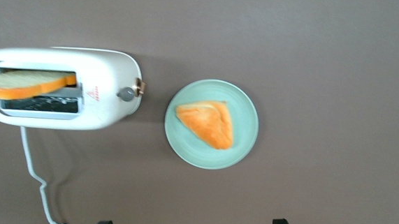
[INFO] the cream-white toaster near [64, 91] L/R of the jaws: Left
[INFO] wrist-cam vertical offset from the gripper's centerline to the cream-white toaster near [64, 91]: 73 millimeters up
